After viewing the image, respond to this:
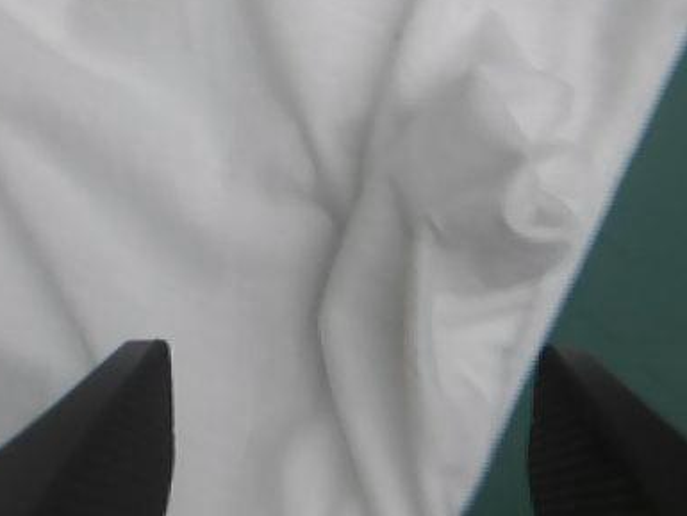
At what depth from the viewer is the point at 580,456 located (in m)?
0.103

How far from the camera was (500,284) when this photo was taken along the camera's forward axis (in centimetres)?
23.8

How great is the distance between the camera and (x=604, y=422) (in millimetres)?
99

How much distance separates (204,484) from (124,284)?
0.185ft

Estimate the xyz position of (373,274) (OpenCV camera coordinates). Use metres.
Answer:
(0.008, 0.004, 0.234)

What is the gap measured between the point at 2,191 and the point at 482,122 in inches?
4.79

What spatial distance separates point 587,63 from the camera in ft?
0.762

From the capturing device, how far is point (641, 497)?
0.087 m

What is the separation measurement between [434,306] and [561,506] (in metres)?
0.126

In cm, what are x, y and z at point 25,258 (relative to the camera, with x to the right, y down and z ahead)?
(-8.2, 0.0, 23.0)

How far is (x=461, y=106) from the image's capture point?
0.219m

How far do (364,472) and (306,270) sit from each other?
0.055m

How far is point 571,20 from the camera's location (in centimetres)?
23.0

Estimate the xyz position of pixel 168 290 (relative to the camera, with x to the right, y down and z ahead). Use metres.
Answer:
(-0.047, 0.009, 0.241)

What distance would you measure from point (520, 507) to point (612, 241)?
7.9cm

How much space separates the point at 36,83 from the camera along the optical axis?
225mm

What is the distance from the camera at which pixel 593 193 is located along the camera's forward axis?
9.42 inches

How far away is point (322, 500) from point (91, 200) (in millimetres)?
101
